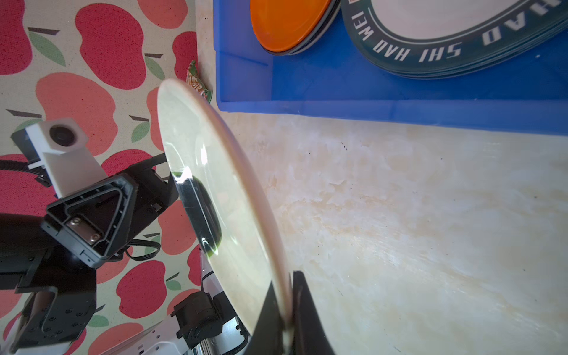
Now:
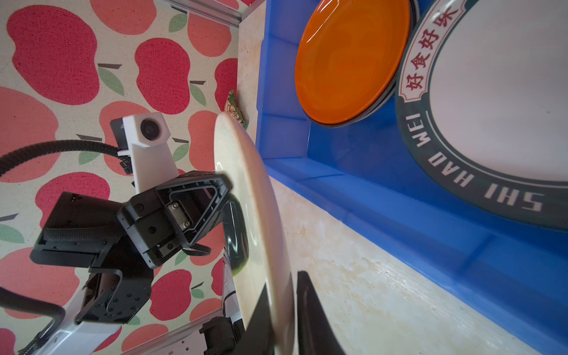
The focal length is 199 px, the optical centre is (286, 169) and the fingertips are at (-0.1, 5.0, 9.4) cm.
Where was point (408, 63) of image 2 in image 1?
out of view
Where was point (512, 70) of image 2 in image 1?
out of view
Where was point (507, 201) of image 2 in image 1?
[435, 58]
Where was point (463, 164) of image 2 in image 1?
[401, 43]
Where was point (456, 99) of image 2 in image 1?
out of view
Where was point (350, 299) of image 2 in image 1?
[322, 229]
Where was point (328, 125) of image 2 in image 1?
[286, 52]
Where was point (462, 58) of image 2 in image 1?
out of view
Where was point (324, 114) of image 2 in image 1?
[280, 42]
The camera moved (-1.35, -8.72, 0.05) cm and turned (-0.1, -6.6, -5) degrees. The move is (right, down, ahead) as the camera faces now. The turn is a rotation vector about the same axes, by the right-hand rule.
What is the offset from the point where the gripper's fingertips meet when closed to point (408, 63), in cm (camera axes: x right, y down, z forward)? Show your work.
In image 1: out of view, so can't triangulate
Depth by eye ≈ 17.9 cm
Right of the camera ≈ 11.0 cm
Down from the camera ≈ -9.0 cm
Offset = (right, down, depth) - fingertips = (11.0, -9.0, 17.9) - (-0.1, 5.0, 9.4) = (11.1, -14.0, 8.5) cm
Between the fingers? no
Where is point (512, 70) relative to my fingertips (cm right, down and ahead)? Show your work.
In image 1: out of view, so can't triangulate
Depth by eye ≈ 14.2 cm
Right of the camera ≈ 16.1 cm
Down from the camera ≈ -6.6 cm
Offset = (right, down, depth) - fingertips = (16.1, -6.6, 14.2) - (-0.1, 5.0, 9.4) = (16.2, -11.6, 4.8) cm
Between the fingers? no
